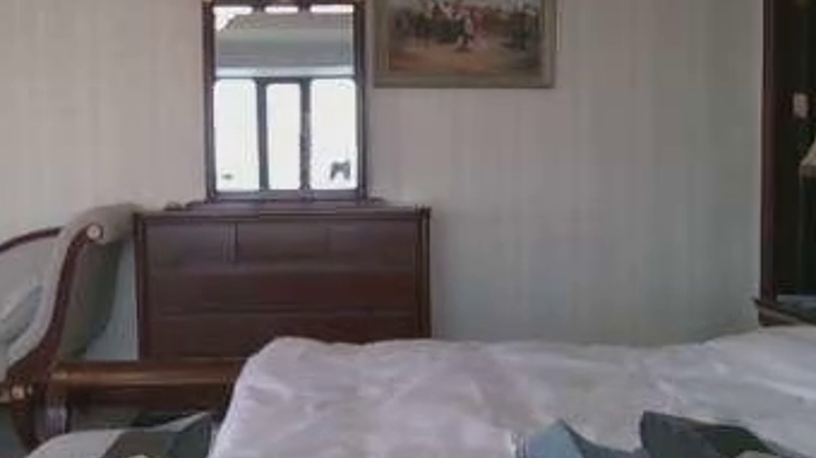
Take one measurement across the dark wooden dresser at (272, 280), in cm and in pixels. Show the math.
True size ≈ 114.4 cm
Endpoints: (138, 282), (428, 278)
Size in the image = √((428 - 138)² + (282 - 278)²) = 290 px
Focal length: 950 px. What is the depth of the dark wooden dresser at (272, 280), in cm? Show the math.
Distance = focal length × true size / size in the image = 950 × 114.4 / 290 = 374.8 cm
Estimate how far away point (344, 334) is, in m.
3.766
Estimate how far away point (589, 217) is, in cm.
427.7
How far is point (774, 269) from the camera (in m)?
4.189
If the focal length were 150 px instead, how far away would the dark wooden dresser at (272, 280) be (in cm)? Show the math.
Distance = focal length × true size / size in the image = 150 × 114.4 / 290 = 59.2 cm
